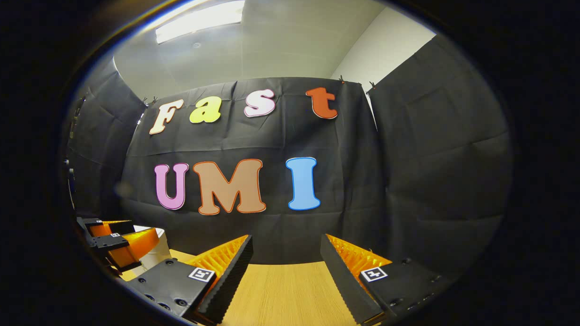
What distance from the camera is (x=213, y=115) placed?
0.81 meters

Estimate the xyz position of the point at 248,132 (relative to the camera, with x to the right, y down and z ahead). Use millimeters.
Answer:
(-203, -177, 753)

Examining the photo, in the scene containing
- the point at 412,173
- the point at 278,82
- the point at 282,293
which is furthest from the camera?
the point at 278,82

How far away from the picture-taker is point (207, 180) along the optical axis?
26.37 inches

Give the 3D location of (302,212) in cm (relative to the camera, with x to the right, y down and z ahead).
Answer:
(5.7, 23.9, 64.4)

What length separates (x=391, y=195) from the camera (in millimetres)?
647

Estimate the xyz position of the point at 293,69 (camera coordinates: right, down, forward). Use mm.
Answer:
(61, -1499, 1807)

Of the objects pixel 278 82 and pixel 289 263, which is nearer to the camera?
pixel 289 263

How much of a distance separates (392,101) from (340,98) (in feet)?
1.07

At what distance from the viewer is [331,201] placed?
2.148ft

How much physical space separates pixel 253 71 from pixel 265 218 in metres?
2.12

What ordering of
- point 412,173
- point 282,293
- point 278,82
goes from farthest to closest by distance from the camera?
1. point 278,82
2. point 412,173
3. point 282,293

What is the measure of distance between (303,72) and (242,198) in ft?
6.90

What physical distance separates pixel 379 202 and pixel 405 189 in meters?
0.16

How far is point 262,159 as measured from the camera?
2.313ft

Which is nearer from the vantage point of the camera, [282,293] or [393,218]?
[282,293]

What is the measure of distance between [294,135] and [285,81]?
0.50 metres

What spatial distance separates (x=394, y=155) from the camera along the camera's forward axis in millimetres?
665

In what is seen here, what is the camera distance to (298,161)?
703mm

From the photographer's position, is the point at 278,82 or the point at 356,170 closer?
the point at 356,170

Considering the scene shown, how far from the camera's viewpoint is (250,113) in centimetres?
80.8

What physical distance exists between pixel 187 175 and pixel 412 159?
110.8 cm

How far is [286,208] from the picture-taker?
648 mm
